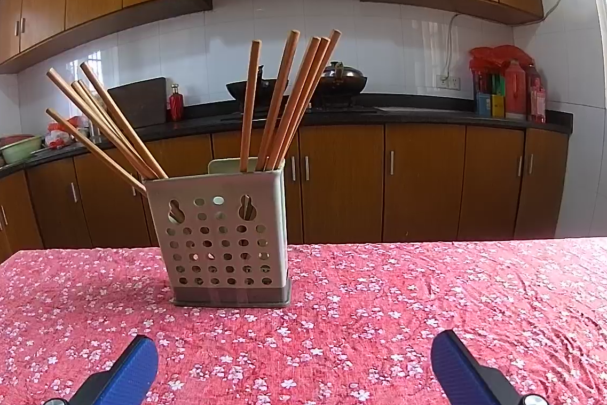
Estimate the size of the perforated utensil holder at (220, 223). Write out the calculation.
Actual size ≈ 15.5 cm
Edge pixels: (213, 161), (221, 306)
Size in pixels = √((221 - 213)² + (306 - 161)²) = 145 px
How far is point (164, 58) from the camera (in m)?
1.688
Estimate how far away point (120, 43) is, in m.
1.627
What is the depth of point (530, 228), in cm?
153.9
